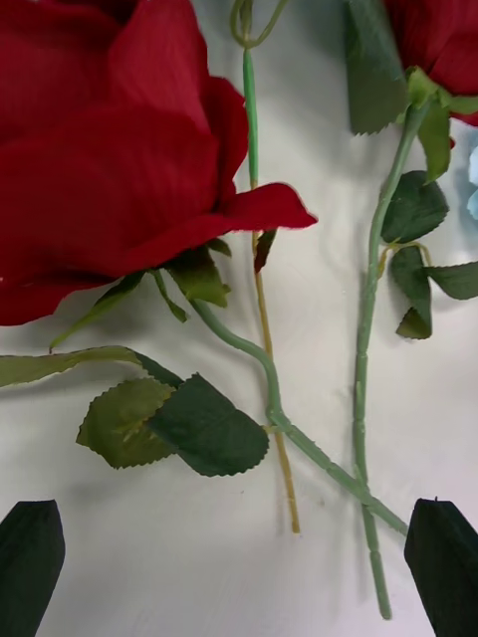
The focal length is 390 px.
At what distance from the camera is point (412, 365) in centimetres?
22.0

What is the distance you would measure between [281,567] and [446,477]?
128mm

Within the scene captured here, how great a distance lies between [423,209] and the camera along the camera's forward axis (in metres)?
0.189

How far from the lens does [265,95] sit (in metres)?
0.164

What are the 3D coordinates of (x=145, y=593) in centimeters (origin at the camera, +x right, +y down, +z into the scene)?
(-3.5, 10.5, 14.7)

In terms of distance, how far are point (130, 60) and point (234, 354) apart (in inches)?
4.37

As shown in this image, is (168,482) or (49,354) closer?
(49,354)

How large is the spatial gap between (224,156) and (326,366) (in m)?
0.115

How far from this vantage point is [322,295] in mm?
184

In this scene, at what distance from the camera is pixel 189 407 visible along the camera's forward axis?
11.3 cm

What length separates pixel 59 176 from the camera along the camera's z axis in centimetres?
7.4

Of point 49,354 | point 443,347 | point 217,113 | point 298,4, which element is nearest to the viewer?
point 217,113

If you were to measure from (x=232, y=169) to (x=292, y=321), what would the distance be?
0.276ft

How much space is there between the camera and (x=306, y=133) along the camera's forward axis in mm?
175

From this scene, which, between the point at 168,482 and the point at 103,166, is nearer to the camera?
the point at 103,166

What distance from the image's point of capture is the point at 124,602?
143 millimetres

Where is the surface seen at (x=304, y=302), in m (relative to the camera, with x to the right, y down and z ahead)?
(0.031, -0.008, 0.179)

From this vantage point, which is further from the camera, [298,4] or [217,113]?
[298,4]

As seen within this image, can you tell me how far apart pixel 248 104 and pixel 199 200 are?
8.8 centimetres

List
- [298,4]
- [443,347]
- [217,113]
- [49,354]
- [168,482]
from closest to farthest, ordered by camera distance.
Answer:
1. [217,113]
2. [49,354]
3. [168,482]
4. [298,4]
5. [443,347]

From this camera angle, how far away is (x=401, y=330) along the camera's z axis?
210 millimetres

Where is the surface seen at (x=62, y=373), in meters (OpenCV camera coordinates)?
(-0.058, 0.018, 0.129)

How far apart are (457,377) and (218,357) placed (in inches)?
6.67
